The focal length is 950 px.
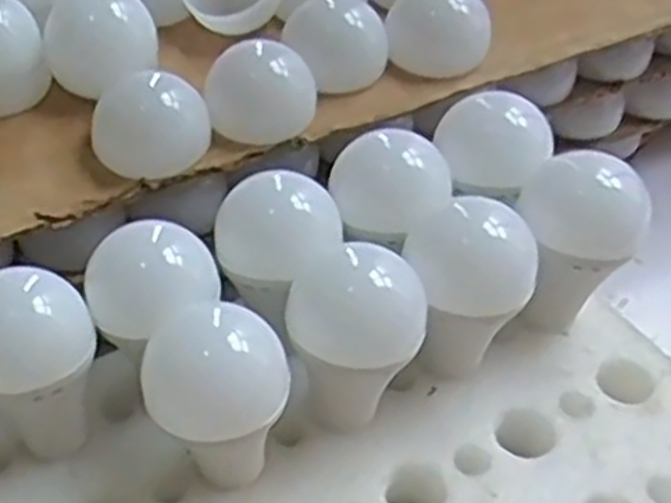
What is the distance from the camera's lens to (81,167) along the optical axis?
0.525 metres

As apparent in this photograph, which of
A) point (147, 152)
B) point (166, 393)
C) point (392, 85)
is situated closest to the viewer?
point (166, 393)

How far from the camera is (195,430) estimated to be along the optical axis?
0.408m

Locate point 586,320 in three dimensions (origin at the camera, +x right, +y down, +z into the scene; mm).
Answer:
(141, 40, 556)

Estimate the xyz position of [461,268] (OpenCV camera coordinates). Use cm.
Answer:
(6.0, 0.9, 46.8)

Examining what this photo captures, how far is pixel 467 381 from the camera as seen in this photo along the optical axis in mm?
520

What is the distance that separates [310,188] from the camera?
1.634 ft

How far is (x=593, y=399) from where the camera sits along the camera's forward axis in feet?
1.708

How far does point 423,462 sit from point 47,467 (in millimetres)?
190

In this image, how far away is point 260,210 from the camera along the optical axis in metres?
0.490

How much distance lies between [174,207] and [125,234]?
0.089 m

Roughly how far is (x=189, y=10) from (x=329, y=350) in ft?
0.917

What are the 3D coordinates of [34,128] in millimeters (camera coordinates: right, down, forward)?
(-175, -72, 543)

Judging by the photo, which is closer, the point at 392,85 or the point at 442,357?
the point at 442,357

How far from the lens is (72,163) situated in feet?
1.726

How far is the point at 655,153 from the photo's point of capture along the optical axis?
795 mm

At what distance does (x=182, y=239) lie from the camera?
1.533 ft

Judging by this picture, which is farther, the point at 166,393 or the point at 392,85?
the point at 392,85

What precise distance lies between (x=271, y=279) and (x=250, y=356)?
6.7cm

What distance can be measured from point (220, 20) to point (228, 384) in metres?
0.288

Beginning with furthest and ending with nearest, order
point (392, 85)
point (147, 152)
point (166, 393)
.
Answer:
point (392, 85), point (147, 152), point (166, 393)

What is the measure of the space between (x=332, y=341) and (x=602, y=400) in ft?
0.557
